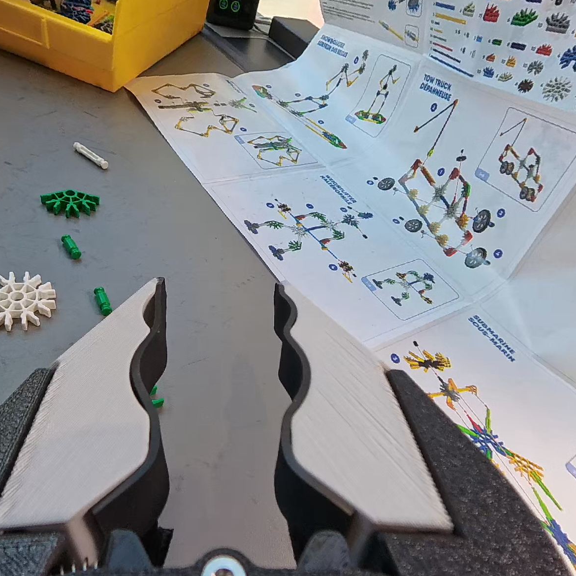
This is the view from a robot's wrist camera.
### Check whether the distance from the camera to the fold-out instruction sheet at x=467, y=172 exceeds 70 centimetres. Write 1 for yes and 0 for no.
0

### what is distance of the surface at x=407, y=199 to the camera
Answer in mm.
roughly 405 millimetres

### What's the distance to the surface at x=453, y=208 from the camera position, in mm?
roughly 381 millimetres

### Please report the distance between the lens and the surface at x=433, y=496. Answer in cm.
roughly 6.8 centimetres

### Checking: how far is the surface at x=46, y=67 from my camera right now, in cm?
roughly 37.7 centimetres

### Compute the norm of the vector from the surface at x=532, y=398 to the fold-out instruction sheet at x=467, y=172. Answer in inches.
roughly 7.5 inches

